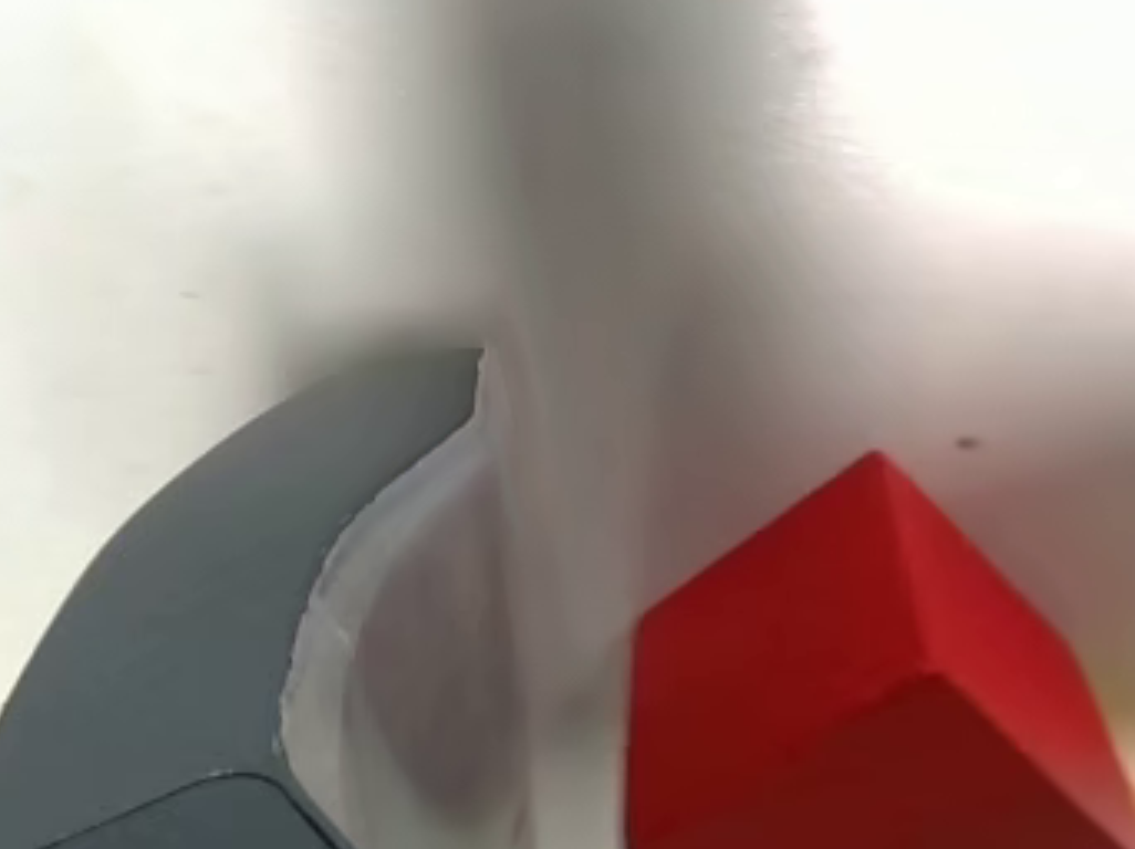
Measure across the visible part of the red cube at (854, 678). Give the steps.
Actual size ≈ 5.4 cm
Edges: (638, 631), (1105, 733)
Apparent size = √((1105 − 638)² + (733 − 631)²) = 478 px
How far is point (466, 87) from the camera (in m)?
0.135
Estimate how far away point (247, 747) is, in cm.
7.9
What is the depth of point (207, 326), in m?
0.154
